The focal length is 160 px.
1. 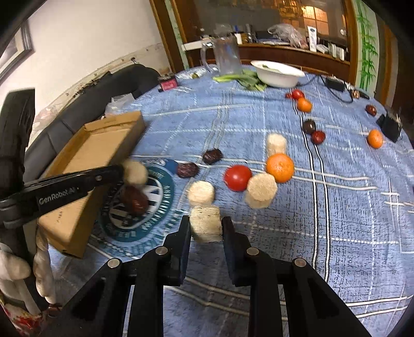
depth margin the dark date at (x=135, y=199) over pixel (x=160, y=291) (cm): 12.1
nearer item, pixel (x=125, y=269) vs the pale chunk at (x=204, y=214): pixel (x=125, y=269)
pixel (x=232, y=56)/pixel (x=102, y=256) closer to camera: pixel (x=102, y=256)
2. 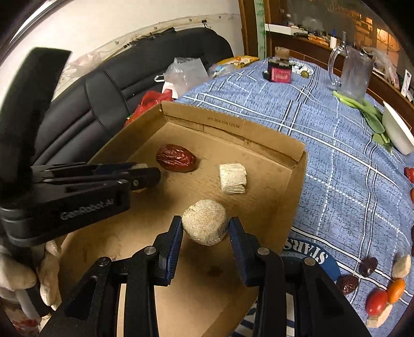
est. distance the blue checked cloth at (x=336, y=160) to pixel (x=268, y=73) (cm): 25.2
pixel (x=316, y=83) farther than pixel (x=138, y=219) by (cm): 13.7
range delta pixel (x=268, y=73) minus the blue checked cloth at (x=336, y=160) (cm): 12.3
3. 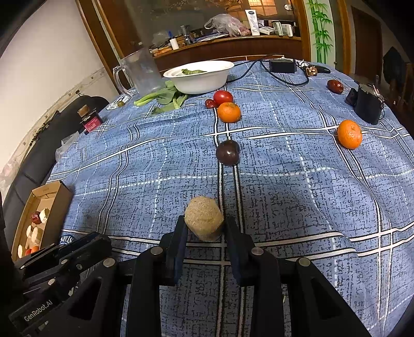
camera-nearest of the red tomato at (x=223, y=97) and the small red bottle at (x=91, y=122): red tomato
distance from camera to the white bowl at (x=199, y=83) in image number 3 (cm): 26.5
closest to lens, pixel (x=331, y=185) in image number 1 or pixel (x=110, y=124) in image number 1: pixel (x=331, y=185) in image number 1
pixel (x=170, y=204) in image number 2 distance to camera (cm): 15.5
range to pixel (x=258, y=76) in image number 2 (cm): 29.8
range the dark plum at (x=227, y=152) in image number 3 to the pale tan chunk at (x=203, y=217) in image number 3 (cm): 7.8
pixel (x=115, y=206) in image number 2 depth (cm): 7.3
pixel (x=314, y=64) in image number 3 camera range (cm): 30.3
